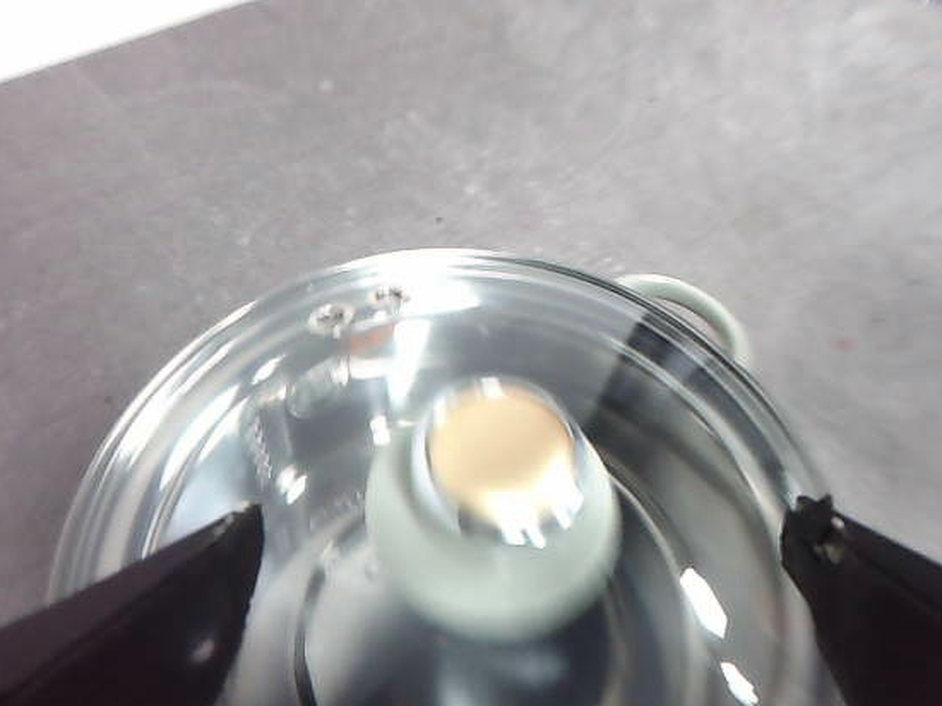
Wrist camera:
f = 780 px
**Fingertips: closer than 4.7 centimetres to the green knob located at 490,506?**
nope

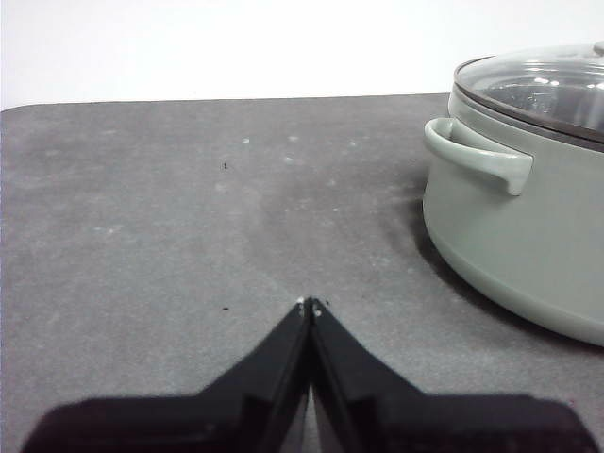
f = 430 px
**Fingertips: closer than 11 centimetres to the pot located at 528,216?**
nope

